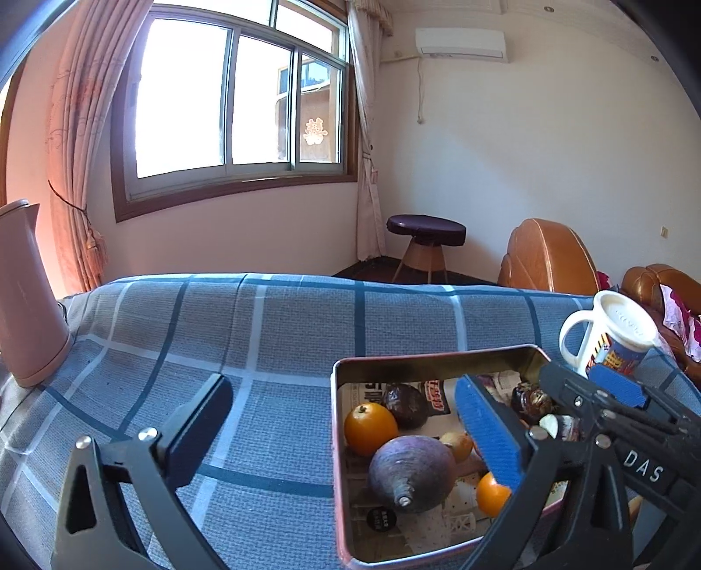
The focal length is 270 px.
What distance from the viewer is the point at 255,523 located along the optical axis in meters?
0.118

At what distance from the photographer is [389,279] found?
2.240 meters

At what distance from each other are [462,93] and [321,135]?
4.232ft

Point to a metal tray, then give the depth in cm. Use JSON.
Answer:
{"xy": [421, 361], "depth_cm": 20.7}

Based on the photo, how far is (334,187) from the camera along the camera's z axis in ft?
6.277

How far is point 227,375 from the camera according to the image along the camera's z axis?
0.233m

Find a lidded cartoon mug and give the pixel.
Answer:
(614, 338)

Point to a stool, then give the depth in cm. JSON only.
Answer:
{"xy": [425, 233], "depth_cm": 174.7}

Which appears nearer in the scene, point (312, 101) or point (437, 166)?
point (312, 101)

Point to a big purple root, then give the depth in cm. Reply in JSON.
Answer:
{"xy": [412, 474], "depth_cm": 11.5}

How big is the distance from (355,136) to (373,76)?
1.911 feet

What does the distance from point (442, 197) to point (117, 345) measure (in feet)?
7.877

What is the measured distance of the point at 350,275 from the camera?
2273 mm

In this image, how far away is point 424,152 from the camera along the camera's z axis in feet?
6.624

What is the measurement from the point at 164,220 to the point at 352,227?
160.5 cm

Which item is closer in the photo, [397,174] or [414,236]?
[414,236]

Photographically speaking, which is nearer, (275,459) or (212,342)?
(275,459)

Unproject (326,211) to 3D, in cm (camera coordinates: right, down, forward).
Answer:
(-12.0, -65.4, 191.5)

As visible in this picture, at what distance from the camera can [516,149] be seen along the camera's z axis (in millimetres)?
1594

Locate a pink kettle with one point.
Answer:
[26, 298]

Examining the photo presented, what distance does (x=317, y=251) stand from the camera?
76.66 inches

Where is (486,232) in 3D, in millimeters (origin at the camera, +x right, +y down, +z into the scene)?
(1251, -586, 2034)
